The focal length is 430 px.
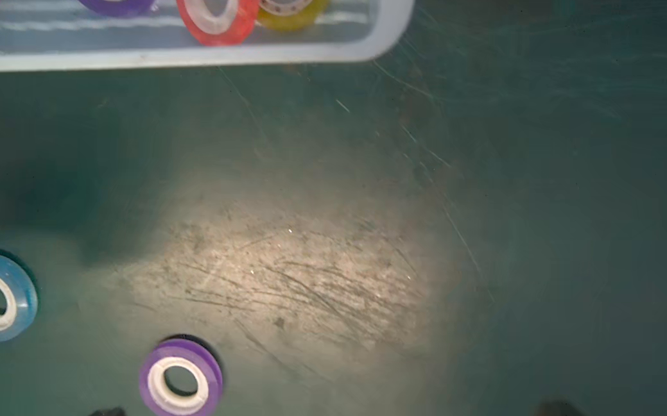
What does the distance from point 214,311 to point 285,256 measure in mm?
57

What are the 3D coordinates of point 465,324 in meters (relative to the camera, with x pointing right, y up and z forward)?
(0.077, -0.064, 0.259)

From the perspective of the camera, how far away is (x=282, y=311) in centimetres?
26.5

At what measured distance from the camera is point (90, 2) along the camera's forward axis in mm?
224

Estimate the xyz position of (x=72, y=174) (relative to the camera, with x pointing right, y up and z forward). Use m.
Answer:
(-0.156, 0.019, 0.252)

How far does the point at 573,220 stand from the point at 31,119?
0.31 metres

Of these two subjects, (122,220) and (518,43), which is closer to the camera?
(518,43)

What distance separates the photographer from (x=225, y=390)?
281mm

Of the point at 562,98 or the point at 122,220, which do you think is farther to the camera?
the point at 122,220

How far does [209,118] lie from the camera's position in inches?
9.44

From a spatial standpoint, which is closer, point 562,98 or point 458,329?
point 562,98

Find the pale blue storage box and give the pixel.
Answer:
[41, 61]

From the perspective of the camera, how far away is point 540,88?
8.86 inches

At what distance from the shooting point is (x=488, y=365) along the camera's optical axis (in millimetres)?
264

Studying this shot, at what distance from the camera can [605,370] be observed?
0.26 meters

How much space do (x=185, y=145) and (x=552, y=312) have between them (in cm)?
22.9

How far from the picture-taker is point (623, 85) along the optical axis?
8.75 inches

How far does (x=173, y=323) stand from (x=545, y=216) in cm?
22.9
